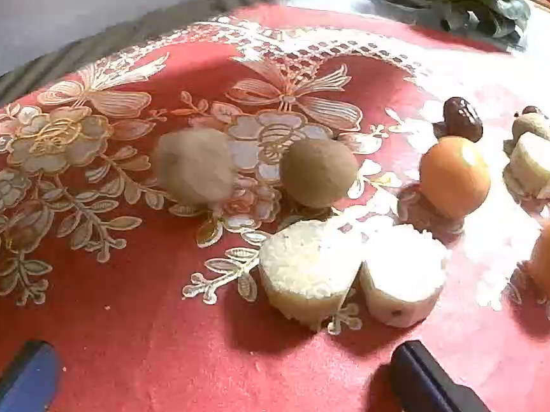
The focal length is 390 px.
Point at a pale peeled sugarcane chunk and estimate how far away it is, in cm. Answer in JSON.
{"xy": [311, 262], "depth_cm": 11.2}
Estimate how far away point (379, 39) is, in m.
0.239
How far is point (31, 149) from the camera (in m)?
0.168
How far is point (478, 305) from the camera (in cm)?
12.0
